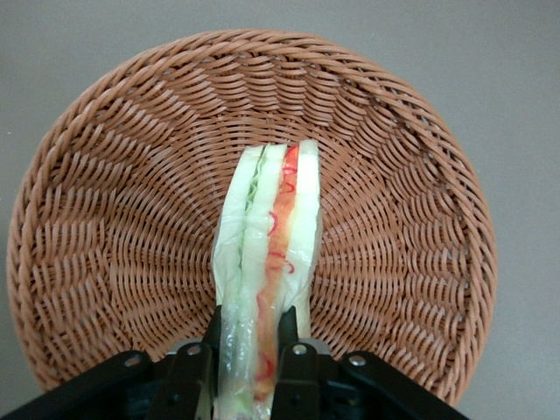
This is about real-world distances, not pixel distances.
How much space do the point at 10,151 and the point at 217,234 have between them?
19.7 centimetres

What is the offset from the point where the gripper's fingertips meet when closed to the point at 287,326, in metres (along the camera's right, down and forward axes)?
(0.014, -0.007, -0.027)

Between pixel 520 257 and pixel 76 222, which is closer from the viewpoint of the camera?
pixel 76 222

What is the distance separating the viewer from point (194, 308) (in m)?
0.250

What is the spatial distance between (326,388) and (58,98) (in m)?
0.268

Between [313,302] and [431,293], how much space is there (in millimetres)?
81

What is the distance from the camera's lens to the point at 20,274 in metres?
0.206

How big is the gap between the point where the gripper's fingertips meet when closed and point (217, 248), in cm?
4.1

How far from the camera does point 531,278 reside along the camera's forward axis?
0.257 metres

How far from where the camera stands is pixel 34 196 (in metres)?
0.201

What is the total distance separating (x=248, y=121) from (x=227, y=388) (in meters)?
0.169

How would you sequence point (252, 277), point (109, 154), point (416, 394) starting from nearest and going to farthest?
point (416, 394) < point (252, 277) < point (109, 154)

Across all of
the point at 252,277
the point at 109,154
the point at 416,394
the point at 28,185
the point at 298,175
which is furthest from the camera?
the point at 109,154

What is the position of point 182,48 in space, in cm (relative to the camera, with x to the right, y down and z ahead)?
(-5.7, -9.5, 19.3)

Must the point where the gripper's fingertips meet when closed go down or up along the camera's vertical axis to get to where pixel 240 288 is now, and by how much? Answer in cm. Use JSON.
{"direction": "up", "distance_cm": 2.0}

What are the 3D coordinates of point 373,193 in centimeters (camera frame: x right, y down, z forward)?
(6.4, -1.5, 24.0)

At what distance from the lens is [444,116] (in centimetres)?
24.7

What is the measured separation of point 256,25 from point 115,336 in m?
0.247

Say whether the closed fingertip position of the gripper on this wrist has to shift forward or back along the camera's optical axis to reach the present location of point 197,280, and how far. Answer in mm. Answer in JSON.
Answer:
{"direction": "forward", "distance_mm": 86}

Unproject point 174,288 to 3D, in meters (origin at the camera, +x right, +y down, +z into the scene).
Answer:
(-0.079, 0.054, 0.249)

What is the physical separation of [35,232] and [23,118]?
9.9 cm

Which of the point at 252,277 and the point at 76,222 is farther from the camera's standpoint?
the point at 76,222

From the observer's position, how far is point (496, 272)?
197mm

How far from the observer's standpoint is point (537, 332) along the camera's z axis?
261mm

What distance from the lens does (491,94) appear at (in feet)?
0.806

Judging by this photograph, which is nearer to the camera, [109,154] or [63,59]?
[109,154]

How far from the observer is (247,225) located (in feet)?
0.534
